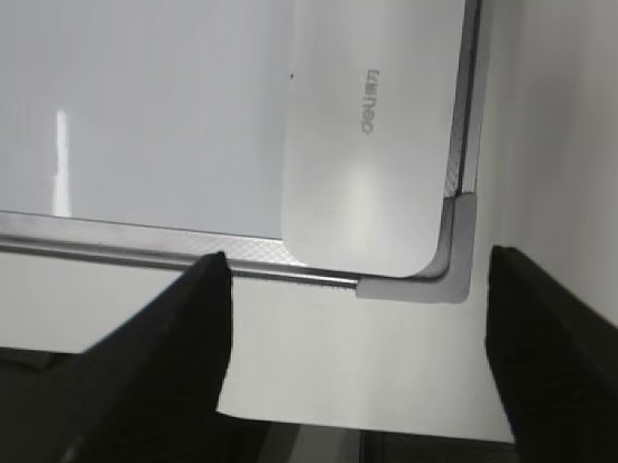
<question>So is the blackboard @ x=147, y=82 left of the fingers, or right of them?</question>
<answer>left</answer>
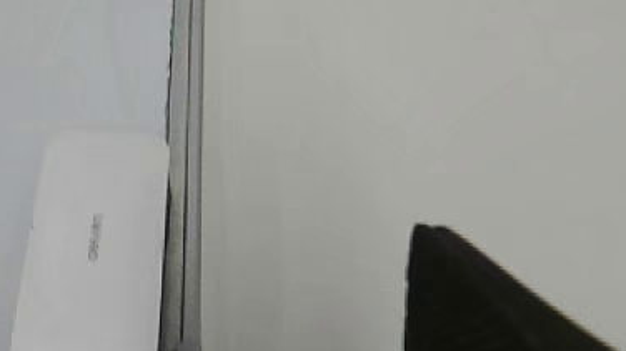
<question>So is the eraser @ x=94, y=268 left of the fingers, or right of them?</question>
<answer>left</answer>
